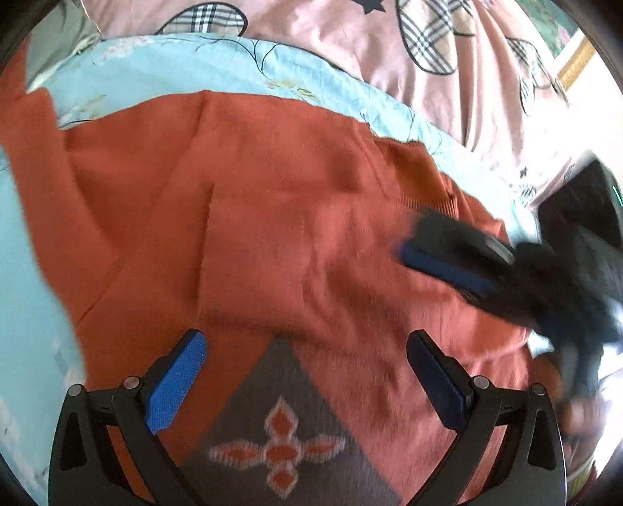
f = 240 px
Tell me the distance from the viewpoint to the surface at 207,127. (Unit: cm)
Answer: 14.9 cm.
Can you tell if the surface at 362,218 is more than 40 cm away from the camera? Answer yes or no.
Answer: No.
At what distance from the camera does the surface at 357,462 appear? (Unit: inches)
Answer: 4.2 in.
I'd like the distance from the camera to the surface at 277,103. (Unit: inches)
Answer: 7.3 in.
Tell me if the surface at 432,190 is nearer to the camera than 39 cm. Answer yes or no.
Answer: Yes.
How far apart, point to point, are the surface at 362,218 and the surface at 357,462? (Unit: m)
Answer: 0.173 m.
